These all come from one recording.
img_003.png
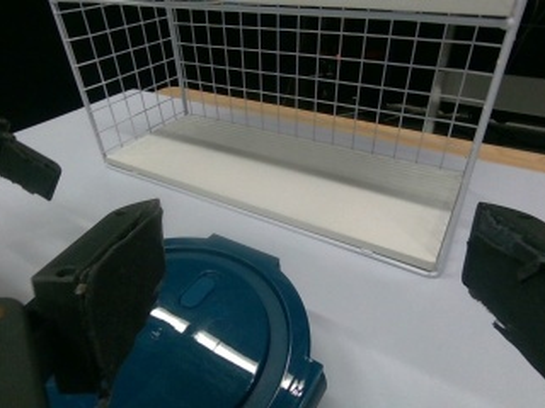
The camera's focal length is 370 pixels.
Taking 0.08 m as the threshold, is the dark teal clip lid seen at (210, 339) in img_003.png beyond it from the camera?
yes
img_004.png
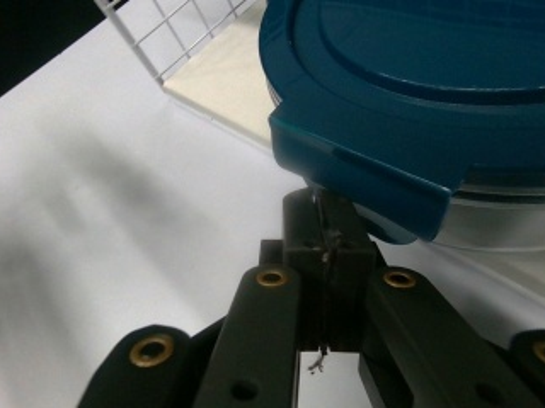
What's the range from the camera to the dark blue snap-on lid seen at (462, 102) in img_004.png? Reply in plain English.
The dark blue snap-on lid seen at (462, 102) in img_004.png sits about 0.079 m away.
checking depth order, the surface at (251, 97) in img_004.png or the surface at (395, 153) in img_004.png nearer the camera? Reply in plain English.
The surface at (395, 153) in img_004.png, by the look of it.
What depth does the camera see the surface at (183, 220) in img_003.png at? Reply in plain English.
I'd say 0.371 m.
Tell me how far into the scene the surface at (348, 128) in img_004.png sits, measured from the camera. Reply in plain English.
It's about 0.084 m away.
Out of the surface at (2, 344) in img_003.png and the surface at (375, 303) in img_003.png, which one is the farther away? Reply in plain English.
The surface at (375, 303) in img_003.png, by depth.
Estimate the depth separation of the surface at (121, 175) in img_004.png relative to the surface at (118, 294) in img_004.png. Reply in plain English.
0.053 m farther.
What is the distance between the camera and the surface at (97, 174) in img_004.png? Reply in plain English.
0.252 m.
